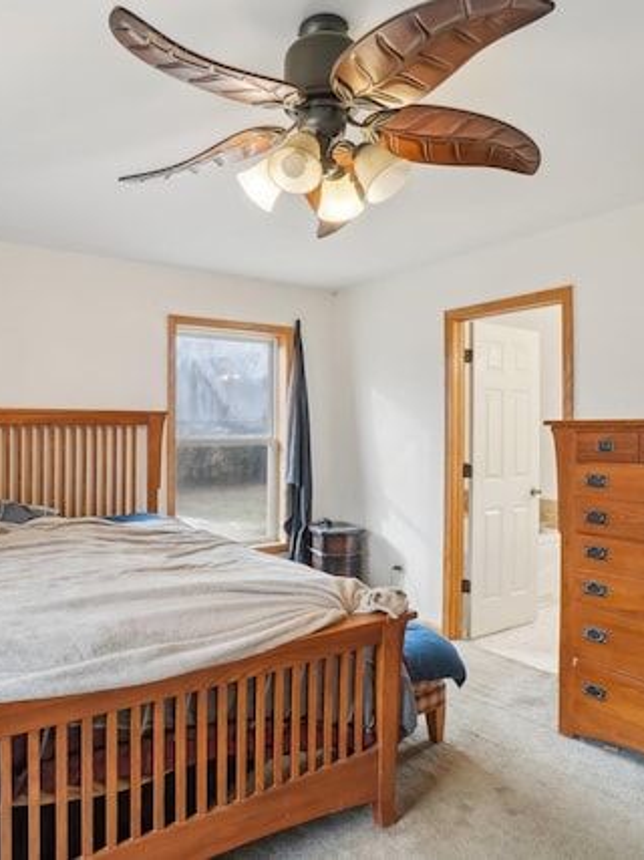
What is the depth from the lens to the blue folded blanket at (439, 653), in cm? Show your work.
Edges: (416, 620), (416, 683)
Real size across the line of sight: about 25.3 cm
Size in the image = 683 - 620 = 63 px
Focal length: about 590 px
Distance from the camera = focal length * real size / size in the image = 590 * 25.3 / 63 = 236.9 cm
